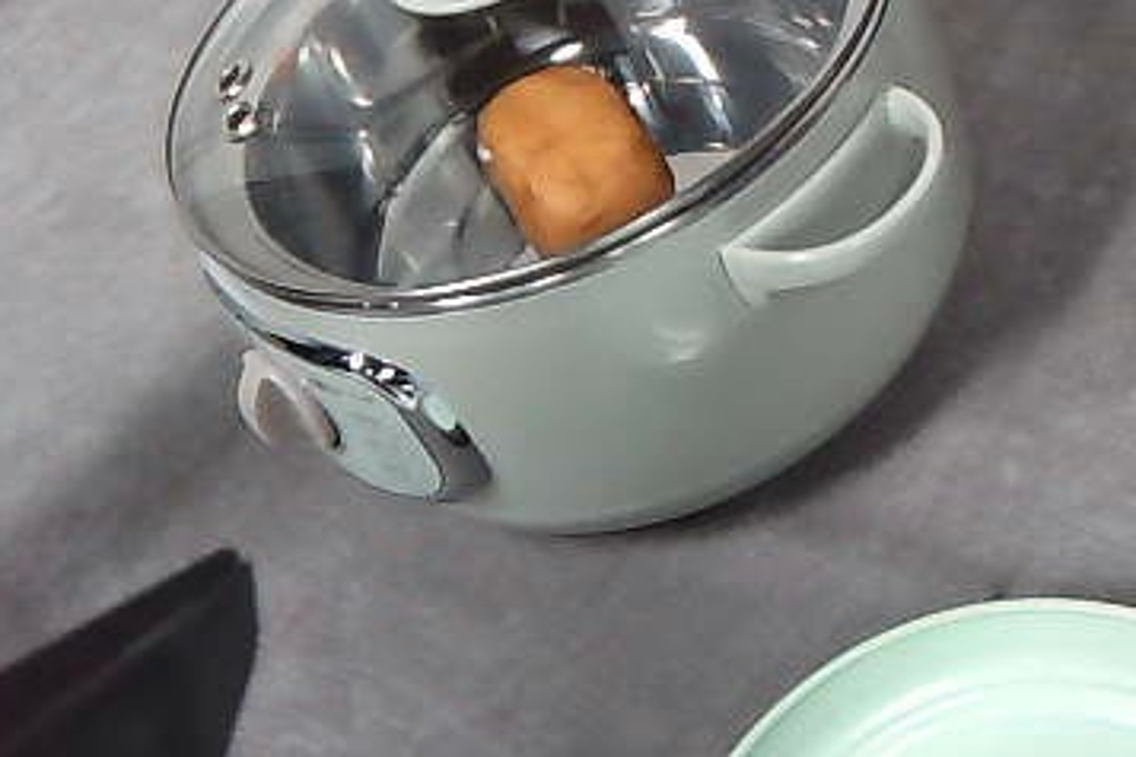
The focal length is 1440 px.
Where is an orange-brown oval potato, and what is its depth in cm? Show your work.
Pixel: (577, 170)
Opposite edges: (503, 194), (631, 116)
Span in pixels = sqrt((631 - 503)**2 + (194 - 116)**2) = 150 px
True span ~ 5.0 cm
Depth = focal length * true span / span in pixels = 1440 * 5.0 / 150 = 48.0 cm
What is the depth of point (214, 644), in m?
0.111
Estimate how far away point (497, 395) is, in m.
0.401
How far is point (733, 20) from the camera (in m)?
0.534
